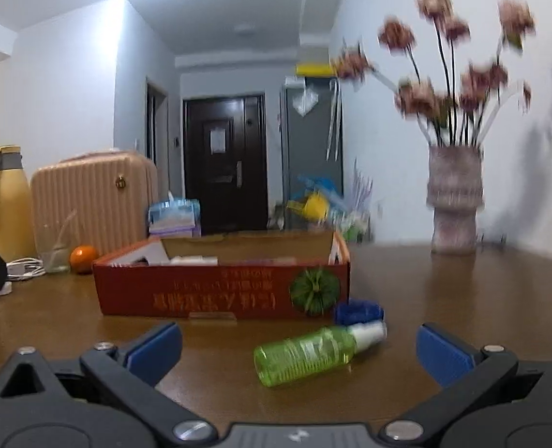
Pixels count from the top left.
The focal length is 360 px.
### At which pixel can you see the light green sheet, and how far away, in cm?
no light green sheet in this image

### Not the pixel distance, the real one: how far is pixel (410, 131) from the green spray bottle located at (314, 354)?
~146.9 cm

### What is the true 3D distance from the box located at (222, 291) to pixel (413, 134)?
~135.9 cm

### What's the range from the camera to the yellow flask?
~72.1 cm

